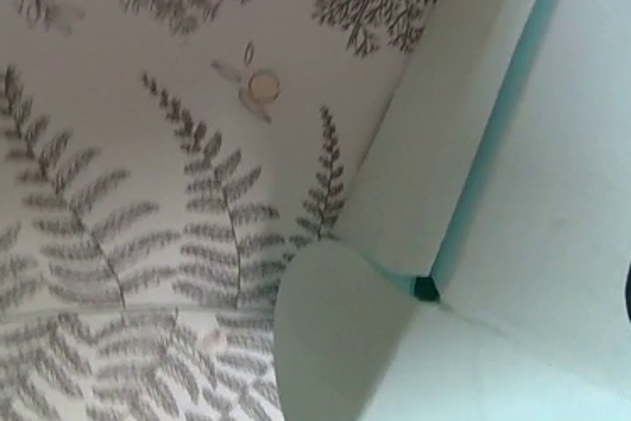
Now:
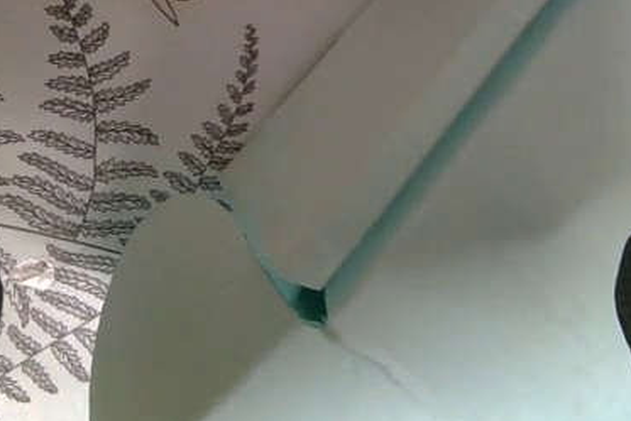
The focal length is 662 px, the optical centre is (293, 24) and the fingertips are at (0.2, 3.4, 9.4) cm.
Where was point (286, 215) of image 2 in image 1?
[389, 230]
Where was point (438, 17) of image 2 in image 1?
[457, 58]
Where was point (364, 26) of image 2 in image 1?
[408, 83]
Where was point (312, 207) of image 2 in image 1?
[405, 216]
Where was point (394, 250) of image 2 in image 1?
[473, 231]
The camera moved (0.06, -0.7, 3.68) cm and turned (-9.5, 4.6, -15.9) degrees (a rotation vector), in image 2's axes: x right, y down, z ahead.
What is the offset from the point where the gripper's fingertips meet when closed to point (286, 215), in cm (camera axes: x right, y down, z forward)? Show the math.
Match in image 1: (389, 230)
Lens distortion: small
Without the rotation = (389, 230) rotated by (9.5, -4.6, 15.9) degrees = (291, 125)
Shift in y = 125 - 215 = -90 px
Pixels from centre = 125 - 24 = 101 px
Depth = (focal length × move down - pixels from centre × move ahead) / shift = (662 × (-0.7) - 101 × 3.68) / (-90) = (-463.4 - 371.68) / (-90) = -835.08 / (-90) = 9.3 cm
Right of the camera = (x - centre x) × depth / focal length = (286 - 293) × 9.3 / 662 = -0.1 cm
Down from the camera = (y - centre y) × depth / focal length = (215 - 24) × 9.3 / 662 = 2.7 cm
From the fingertips = (right, down, depth) - fingertips = (-0.1, 2.7, 9.3) - (0.2, 3.4, 9.4) = (-0.3, -0.7, -0.1) cm
Between the fingers? yes
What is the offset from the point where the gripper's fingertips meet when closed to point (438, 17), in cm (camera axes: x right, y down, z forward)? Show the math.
Match in image 1: (457, 58)
Lens distortion: small
Without the rotation = (457, 58) rotated by (9.5, -4.6, 15.9) degrees = (402, -15)
Shift in x = 402 - 438 = -36 px
Pixels from centre = 402 - 293 = 109 px
Depth = (focal length × move right - pixels from centre × move ahead) / shift = (662 × 0.06 - 109 × 3.68) / (-36) = (39.72 - 401.12) / (-36) = -361.4 / (-36) = 10.0 cm
Right of the camera = (x - centre x) × depth / focal length = (438 - 293) × 10.0 / 662 = 2.2 cm
Down from the camera = (y - centre y) × depth / focal length = (17 - 24) × 10.0 / 662 = -0.1 cm
From the fingertips = (right, down, depth) - fingertips = (2.2, -0.1, 10.0) - (0.2, 3.4, 9.4) = (2.0, -3.5, 0.6) cm
Between the fingers? no
